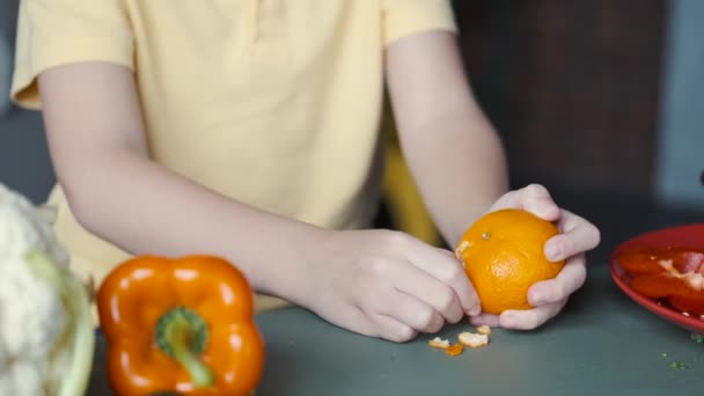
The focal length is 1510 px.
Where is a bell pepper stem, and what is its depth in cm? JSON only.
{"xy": [185, 343], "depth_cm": 78.1}
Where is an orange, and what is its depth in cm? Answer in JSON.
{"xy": [507, 257], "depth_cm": 94.5}
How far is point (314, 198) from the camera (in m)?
1.277
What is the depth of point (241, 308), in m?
0.778
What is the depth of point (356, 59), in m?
1.272
